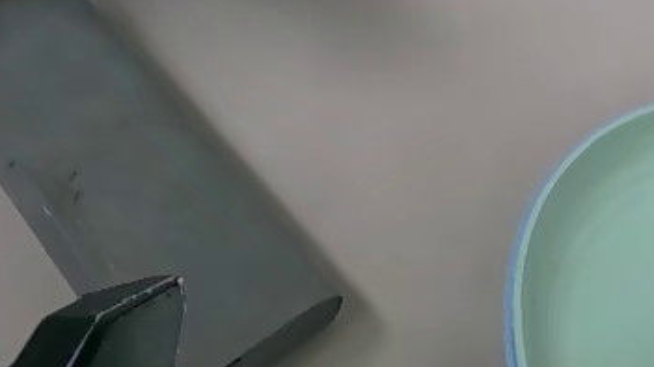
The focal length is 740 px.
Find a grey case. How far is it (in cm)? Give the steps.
Pixel: (131, 192)
Edges: (36, 236), (196, 119)
Apparent size = √((196 − 36)² + (236 − 119)²) = 198 px
True size ≈ 6.2 cm
Depth = focal length × true size / apparent size = 740 × 6.2 / 198 = 23.2 cm
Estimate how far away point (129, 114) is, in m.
0.23
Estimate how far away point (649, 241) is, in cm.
24.3
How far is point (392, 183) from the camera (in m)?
0.26
